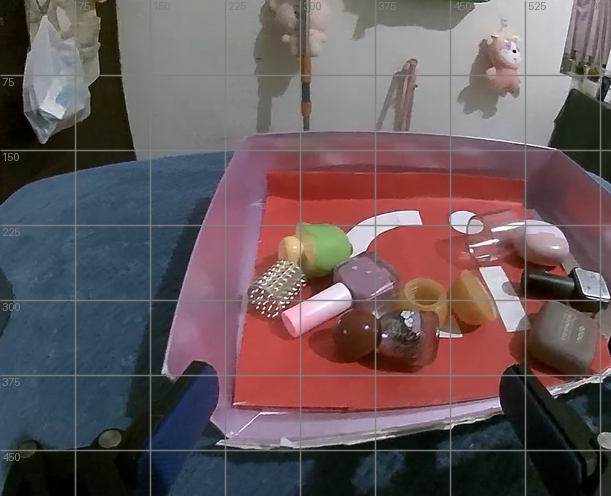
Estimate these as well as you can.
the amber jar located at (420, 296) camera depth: 8.0 inches.
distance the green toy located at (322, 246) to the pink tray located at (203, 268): 3.2 inches.
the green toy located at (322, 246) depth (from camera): 8.5 inches.
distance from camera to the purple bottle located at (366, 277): 8.3 inches.
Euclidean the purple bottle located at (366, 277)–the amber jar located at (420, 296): 1.4 inches.
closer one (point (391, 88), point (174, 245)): Point (174, 245).
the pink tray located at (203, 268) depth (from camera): 6.5 inches.
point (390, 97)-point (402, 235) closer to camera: Point (402, 235).
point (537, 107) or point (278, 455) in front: Point (278, 455).
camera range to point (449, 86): 44.3 inches.
